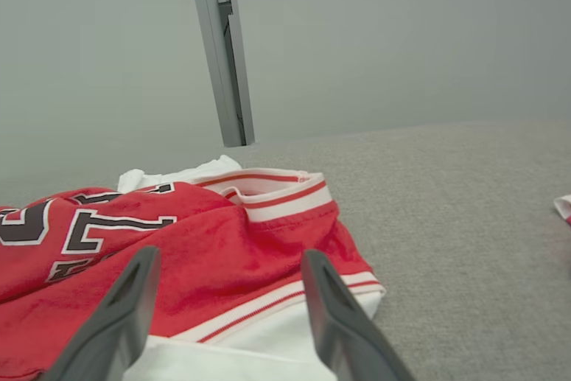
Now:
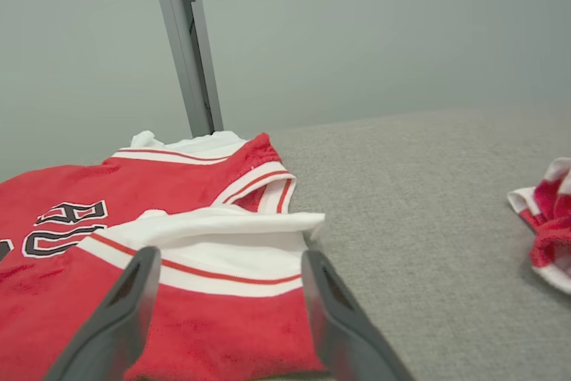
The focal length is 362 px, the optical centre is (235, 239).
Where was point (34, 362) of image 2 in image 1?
hidden
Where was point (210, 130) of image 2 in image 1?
[241, 141]
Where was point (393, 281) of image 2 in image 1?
[446, 281]
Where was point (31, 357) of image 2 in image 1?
hidden
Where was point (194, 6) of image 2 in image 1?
[231, 19]
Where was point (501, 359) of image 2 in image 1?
[558, 355]
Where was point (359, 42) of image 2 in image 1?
[392, 54]
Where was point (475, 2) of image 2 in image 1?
[509, 15]
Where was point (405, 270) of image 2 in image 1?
[458, 271]
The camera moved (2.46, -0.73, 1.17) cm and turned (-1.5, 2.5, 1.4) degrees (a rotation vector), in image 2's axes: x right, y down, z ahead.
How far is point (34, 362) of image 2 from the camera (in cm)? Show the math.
Same point in image 1: hidden, so can't triangulate
Estimated depth ≈ 17.0 cm
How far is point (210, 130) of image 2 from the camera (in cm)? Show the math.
Same point in image 1: (241, 141)
Lens distortion: small
With the camera's turn undone = (241, 141) rotated by (1.5, -2.5, -1.4) degrees = (223, 131)
Disparity in x = 223 - 210 = 13 px
Pixels from centre = 223 - 235 = -12 px
Depth = (focal length * move right - pixels from centre * move ahead) / disparity = (362 * 2.46 - (-12) * 1.17) / 13 = (890.52 - (-14.04)) / 13 = 904.56 / 13 = 69.6 cm
